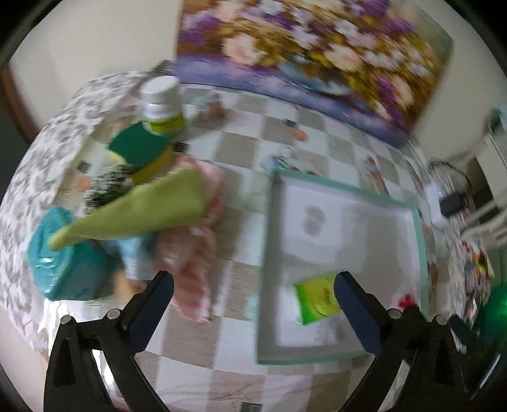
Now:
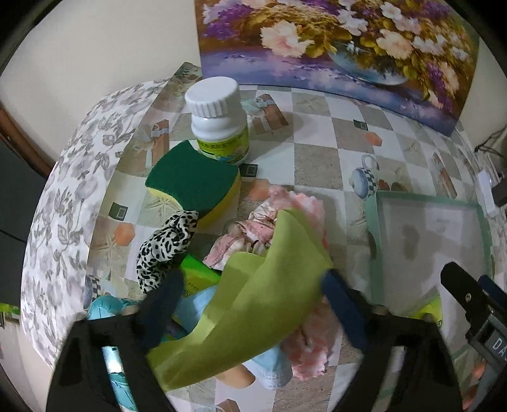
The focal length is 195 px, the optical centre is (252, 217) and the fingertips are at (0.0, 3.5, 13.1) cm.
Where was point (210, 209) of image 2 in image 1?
[142, 167]
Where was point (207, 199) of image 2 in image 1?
[141, 160]
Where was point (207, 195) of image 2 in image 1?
[142, 158]
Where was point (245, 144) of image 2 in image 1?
[179, 127]
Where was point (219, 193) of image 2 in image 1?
[150, 157]
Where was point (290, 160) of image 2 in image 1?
[215, 143]
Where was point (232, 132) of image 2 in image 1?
[168, 116]
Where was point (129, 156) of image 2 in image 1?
[101, 129]
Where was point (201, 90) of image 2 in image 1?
[152, 83]
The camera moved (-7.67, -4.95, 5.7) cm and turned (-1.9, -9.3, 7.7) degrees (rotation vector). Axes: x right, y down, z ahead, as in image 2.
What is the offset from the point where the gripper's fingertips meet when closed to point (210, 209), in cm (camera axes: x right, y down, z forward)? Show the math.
In image 1: (142, 167)
Lens distortion: too large to triangulate
Depth ≈ 18.8 cm
Right of the camera = (x - centre x) × depth / focal length = (210 - 252) × 18.8 / 195 = -4.0 cm
Down from the camera = (y - centre y) × depth / focal length = (209 - 217) × 18.8 / 195 = -0.8 cm
From the fingertips = (right, down, depth) - fingertips = (-4.0, -0.8, 18.8) - (0.0, 3.5, 13.1) = (-4.0, -4.3, 5.7) cm
If I closed now, would that point be between the fingertips? no
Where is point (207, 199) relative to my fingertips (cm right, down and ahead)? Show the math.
In image 1: (141, 160)
Lens distortion: too large to triangulate
Depth ≈ 19.1 cm
Right of the camera ≈ -4.6 cm
Down from the camera ≈ -1.8 cm
From the fingertips = (right, down, depth) - fingertips = (-4.6, -1.8, 19.1) - (0.0, 3.5, 13.1) = (-4.6, -5.3, 6.0) cm
If I closed now, would that point be between the fingertips? no
